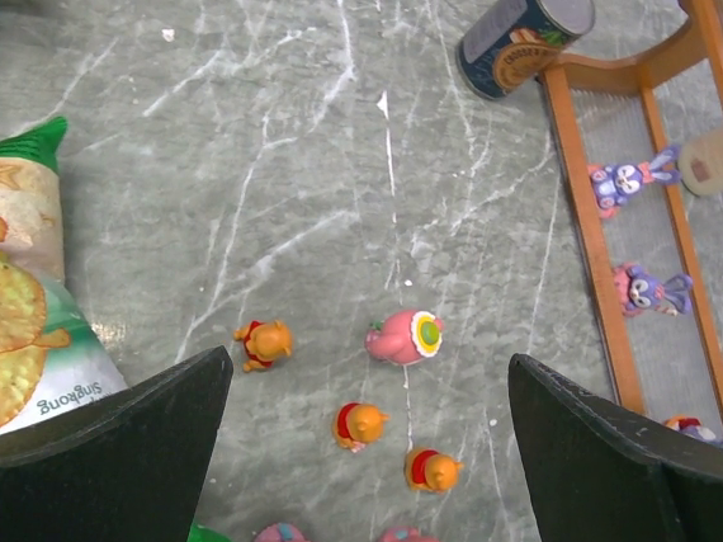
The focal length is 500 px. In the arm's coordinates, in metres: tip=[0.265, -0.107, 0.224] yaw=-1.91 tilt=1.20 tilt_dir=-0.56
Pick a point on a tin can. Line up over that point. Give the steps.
Tin can: at (524, 29)
Where the gripper would land: (222, 399)
Gap right in the picture ≈ 0.202 m
Gap up in the picture ≈ 0.312 m
Picture right, in the arm's axes = (cos(yaw), sin(yaw)) = (cos(-1.91), sin(-1.91)) = (-0.333, -0.943)
Picture up, in the arm's axes = (-sin(yaw), cos(yaw)) = (0.943, -0.333)
Move = gap right · picture right + gap up · picture up = 0.202 · (-0.333, -0.943) + 0.312 · (0.943, -0.333) = (0.227, -0.294) m
Goal = tip + move = (0.265, -0.107) + (0.227, -0.294) = (0.492, -0.401) m
Distance to move = √(0.227² + (-0.294)²) = 0.371 m
Lined up already (within 0.02 m)? 0.371 ≥ 0.02, so no
